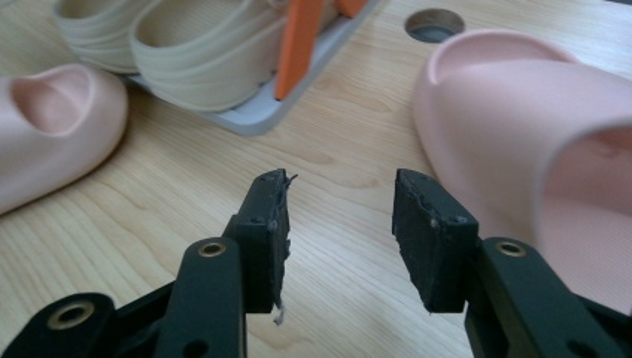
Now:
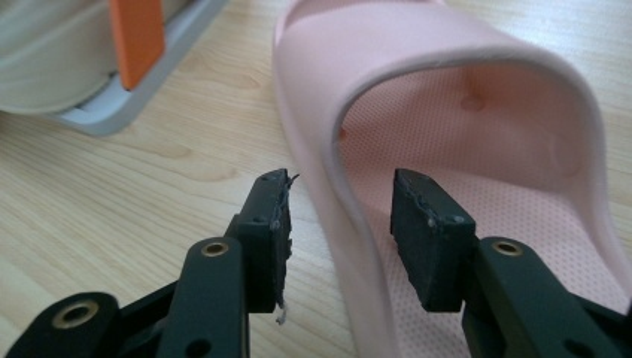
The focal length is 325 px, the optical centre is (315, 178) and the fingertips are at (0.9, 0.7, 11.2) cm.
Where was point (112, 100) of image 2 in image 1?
[262, 107]
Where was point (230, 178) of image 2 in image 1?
[371, 187]
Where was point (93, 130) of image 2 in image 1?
[244, 130]
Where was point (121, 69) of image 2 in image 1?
[278, 82]
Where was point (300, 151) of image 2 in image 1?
[453, 175]
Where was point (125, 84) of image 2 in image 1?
[278, 95]
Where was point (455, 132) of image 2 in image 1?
[584, 171]
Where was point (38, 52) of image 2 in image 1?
[223, 62]
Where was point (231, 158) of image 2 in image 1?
[371, 170]
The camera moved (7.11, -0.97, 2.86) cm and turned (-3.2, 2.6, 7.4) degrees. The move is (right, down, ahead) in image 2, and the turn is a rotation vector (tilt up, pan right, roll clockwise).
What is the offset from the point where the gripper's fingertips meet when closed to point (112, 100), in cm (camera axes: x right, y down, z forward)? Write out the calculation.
In image 1: (262, 107)
Lens distortion: small
Without the rotation = (262, 107) rotated by (3.2, -2.6, -7.4) degrees = (236, 96)
Parallax in x = 236 - 112 = 124 px
Pixels from centre = 236 - 315 = -79 px
Depth = (focal length * move right - pixels from centre * move ahead) / parallax = (325 * 7.11 - (-79) * 2.86) / 124 = (2310.75 - (-225.94)) / 124 = 2536.69 / 124 = 20.5 cm
Right of the camera = (x - centre x) * depth / focal length = (112 - 315) * 20.5 / 325 = -12.8 cm
Down from the camera = (y - centre y) * depth / focal length = (100 - 178) * 20.5 / 325 = -4.9 cm
Offset = (right, down, depth) - fingertips = (-12.8, -4.9, 20.5) - (0.9, 0.7, 11.2) = (-13.7, -5.6, 9.3) cm
Between the fingers? no
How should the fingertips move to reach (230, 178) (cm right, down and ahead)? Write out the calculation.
In image 1: (371, 187)
Lens distortion: small
Without the rotation = (371, 187) rotated by (3.2, -2.6, -7.4) degrees = (356, 163)
Parallax in x = 356 - 230 = 126 px
Pixels from centre = 356 - 315 = 41 px
Depth = (focal length * move right - pixels from centre * move ahead) / parallax = (325 * 7.11 - 41 * 2.86) / 126 = (2310.75 - 117.26) / 126 = 2193.49 / 126 = 17.4 cm
Right of the camera = (x - centre x) * depth / focal length = (230 - 315) * 17.4 / 325 = -4.6 cm
Down from the camera = (y - centre y) * depth / focal length = (178 - 178) * 17.4 / 325 = 0.0 cm
Offset = (right, down, depth) - fingertips = (-4.6, 0.0, 17.4) - (0.9, 0.7, 11.2) = (-5.5, -0.7, 6.2) cm
Between the fingers? no
